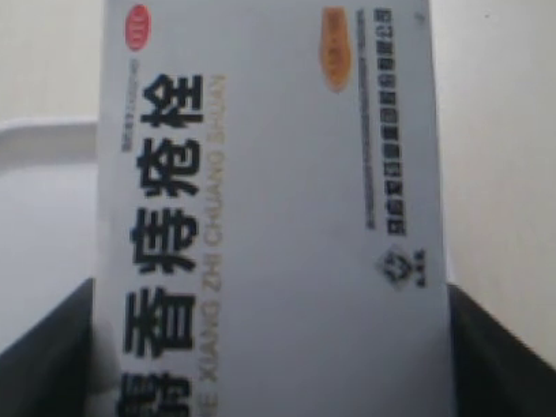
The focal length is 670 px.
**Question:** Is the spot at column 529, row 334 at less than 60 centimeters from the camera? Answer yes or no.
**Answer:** Yes.

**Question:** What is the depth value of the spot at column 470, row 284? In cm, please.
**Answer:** 24.5 centimeters.

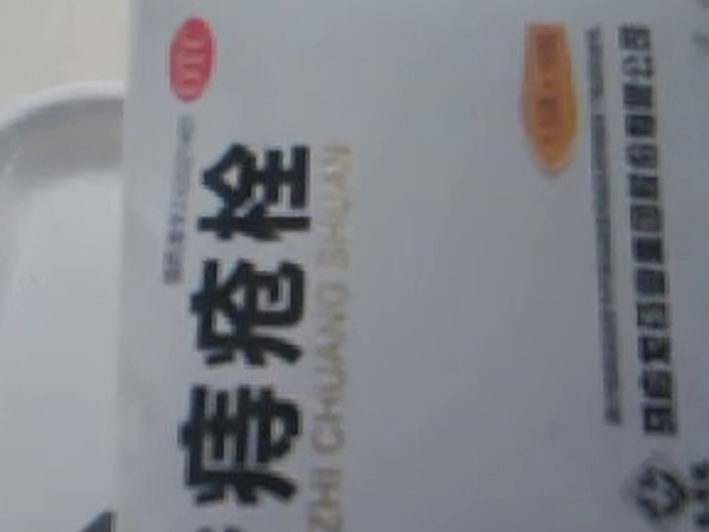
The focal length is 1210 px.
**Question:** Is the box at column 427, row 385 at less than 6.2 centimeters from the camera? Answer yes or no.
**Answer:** No.

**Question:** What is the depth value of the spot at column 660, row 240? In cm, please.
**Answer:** 10.0 centimeters.

